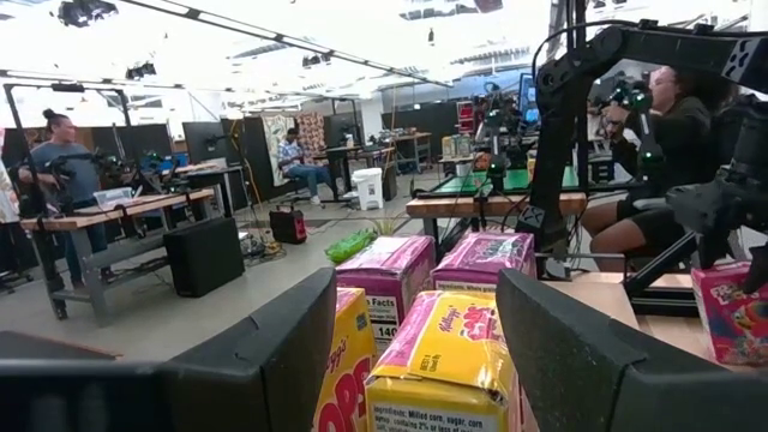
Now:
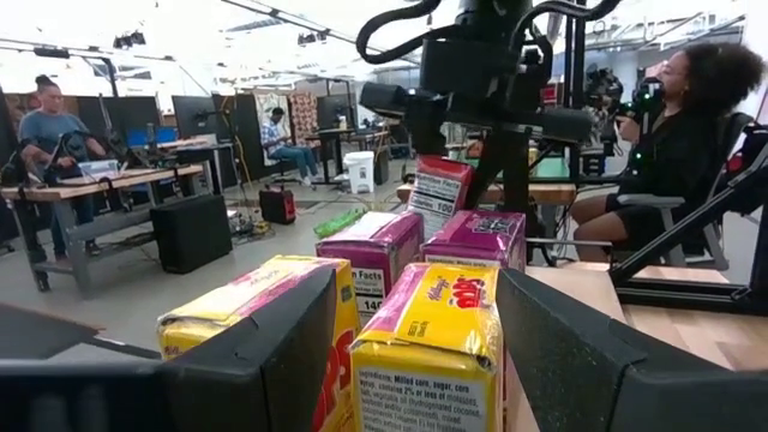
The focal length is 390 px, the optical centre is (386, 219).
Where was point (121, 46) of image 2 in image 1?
[133, 77]
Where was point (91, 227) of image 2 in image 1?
[107, 254]
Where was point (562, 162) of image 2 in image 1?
[570, 170]
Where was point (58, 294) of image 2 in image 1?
[75, 322]
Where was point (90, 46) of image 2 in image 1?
[104, 78]
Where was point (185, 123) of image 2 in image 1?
[195, 148]
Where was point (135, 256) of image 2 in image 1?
[149, 281]
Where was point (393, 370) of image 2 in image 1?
[407, 405]
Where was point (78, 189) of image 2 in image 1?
[94, 217]
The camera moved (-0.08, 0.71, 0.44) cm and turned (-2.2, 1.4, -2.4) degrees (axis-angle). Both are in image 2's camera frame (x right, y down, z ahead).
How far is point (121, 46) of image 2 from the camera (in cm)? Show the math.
In image 1: (133, 77)
Lens distortion: small
Corrected for the turn = (133, 77) rotated by (2.2, -1.4, 2.4) degrees = (122, 46)
Shift in x = 122 - 121 = 1 px, too small to triangulate
Depth by eye ≈ 466.1 cm
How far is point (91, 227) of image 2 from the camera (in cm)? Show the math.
In image 1: (107, 254)
Lens distortion: small
Corrected for the turn = (107, 254) rotated by (2.2, -1.4, 2.4) degrees = (92, 227)
Shift in x = 92 - 91 = 1 px, too small to triangulate
Depth by eye ≈ 321.8 cm
